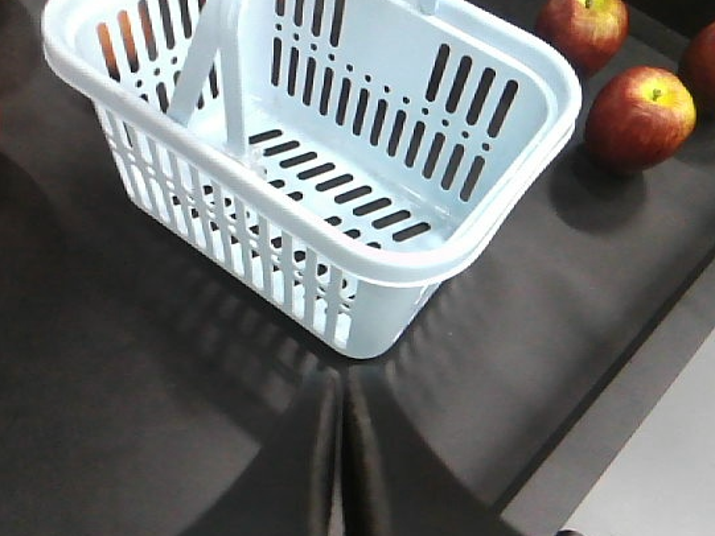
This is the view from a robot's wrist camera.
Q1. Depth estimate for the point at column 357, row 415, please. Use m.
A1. The depth is 0.098 m.

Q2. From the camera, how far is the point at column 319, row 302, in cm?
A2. Depth: 39.3 cm.

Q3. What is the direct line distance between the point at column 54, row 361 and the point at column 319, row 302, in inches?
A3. Looks like 6.6 in.

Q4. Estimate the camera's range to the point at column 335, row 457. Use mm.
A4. Roughly 92 mm from the viewpoint.

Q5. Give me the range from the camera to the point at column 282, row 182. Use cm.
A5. 50.0 cm, roughly.

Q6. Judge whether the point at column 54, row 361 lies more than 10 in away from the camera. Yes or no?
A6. yes

